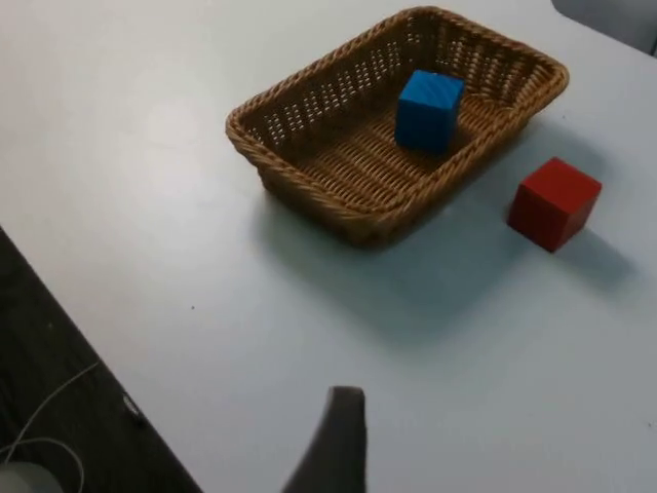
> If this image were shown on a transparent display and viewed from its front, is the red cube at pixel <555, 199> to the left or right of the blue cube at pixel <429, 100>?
right
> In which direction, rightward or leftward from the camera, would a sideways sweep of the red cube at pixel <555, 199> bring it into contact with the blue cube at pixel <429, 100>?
leftward
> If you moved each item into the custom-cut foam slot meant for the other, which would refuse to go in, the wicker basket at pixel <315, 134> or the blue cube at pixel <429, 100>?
the wicker basket
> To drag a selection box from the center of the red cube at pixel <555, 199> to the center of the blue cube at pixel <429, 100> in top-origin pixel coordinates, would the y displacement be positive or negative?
negative
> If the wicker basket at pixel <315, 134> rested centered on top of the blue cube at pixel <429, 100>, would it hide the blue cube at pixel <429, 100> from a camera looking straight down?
yes
